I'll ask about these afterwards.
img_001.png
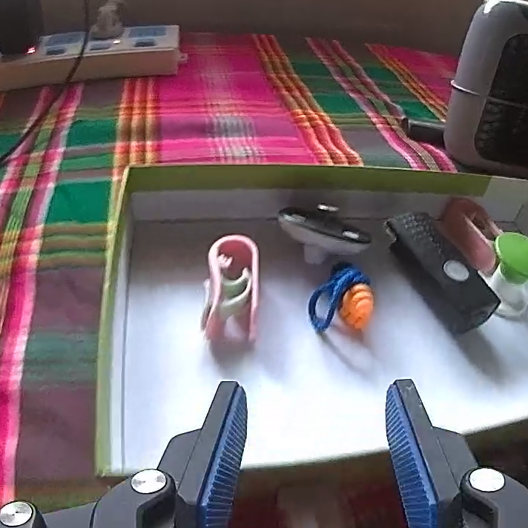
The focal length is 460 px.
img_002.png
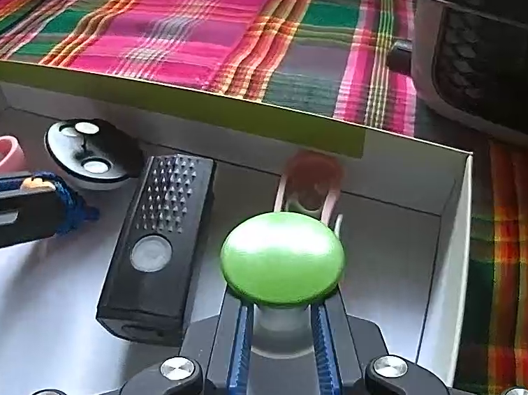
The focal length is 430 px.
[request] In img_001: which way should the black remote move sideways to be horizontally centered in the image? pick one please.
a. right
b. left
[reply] b
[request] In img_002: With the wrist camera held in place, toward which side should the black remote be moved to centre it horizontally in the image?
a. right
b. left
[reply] a
